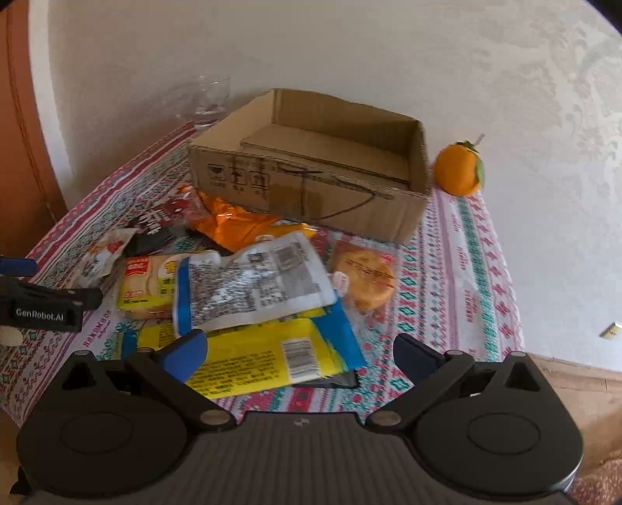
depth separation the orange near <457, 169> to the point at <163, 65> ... 2.6 inches
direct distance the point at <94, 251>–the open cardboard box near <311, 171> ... 8.7 inches
